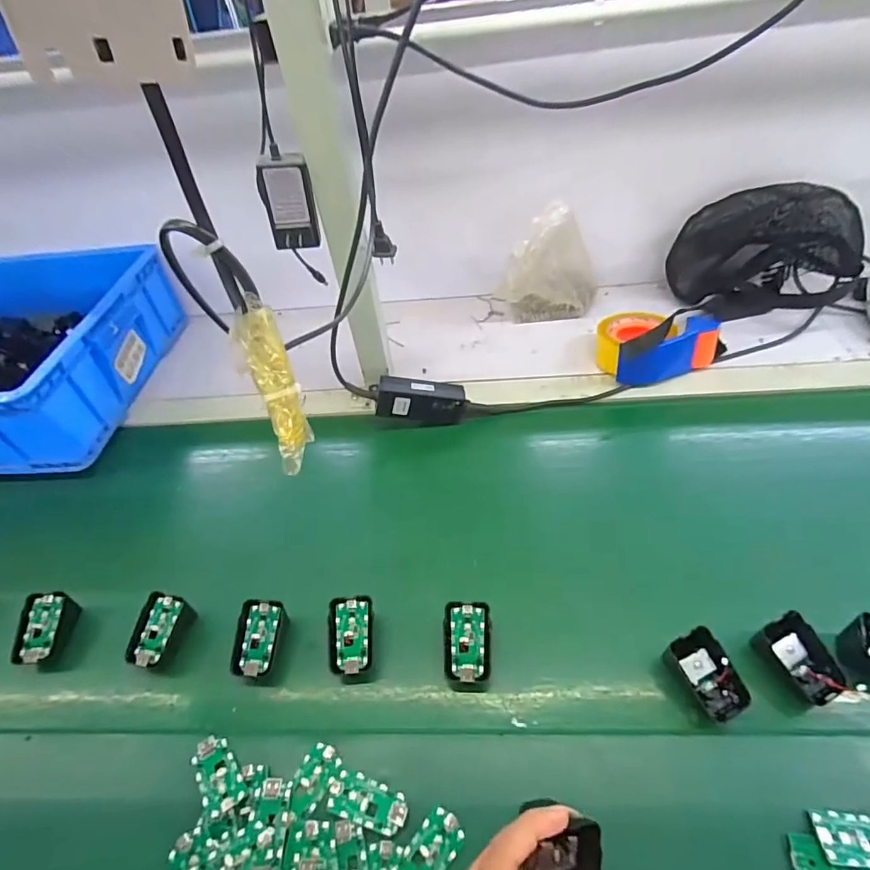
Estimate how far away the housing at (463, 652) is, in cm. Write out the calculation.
Endpoints: (467, 602), (466, 691)
Physical size ≈ 8.5 cm
Apparent size = √((467 - 466)² + (691 - 602)²) = 89 px
Focal length ≈ 490 px
Depth = focal length × physical size / apparent size = 490 × 8.5 / 89 = 46.8 cm
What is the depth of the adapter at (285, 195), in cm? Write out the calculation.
Endpoints: (278, 155), (296, 249)
Physical size ≈ 9.6 cm
Apparent size = √((296 - 278)² + (249 - 155)²) = 96 px
Depth = focal length × physical size / apparent size = 490 × 9.6 / 96 = 49.0 cm
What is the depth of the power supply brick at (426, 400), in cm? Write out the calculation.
Endpoints: (376, 396), (465, 407)
Physical size ≈ 12.0 cm
Apparent size = √((465 - 376)² + (407 - 396)²) = 90 px
Depth = focal length × physical size / apparent size = 490 × 12.0 / 90 = 65.3 cm
